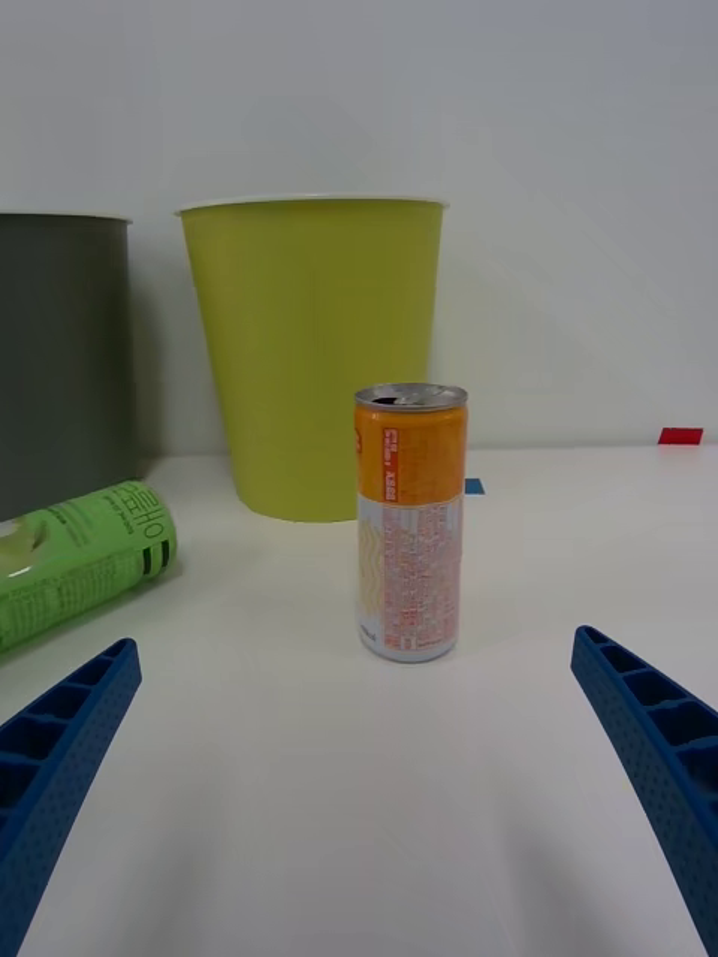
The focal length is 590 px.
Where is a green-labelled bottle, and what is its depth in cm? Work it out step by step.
Pixel: (74, 559)
Edges: (47, 509), (97, 608)
Size in pixels = √((97 − 47)² + (608 − 509)²) = 111 px
Real size ≈ 6.3 cm
Depth = focal length × real size / size in pixels = 590 × 6.3 / 111 = 33.5 cm
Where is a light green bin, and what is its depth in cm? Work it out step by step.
Pixel: (311, 352)
Edges: (310, 198), (310, 521)
Size in pixels = 521 − 198 = 323 px
Real size ≈ 22.8 cm
Depth = focal length × real size / size in pixels = 590 × 22.8 / 323 = 41.6 cm
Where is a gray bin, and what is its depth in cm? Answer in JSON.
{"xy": [62, 361], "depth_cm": 43.5}
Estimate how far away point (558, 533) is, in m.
0.432
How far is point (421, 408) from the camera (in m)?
0.247
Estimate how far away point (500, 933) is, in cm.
17.7
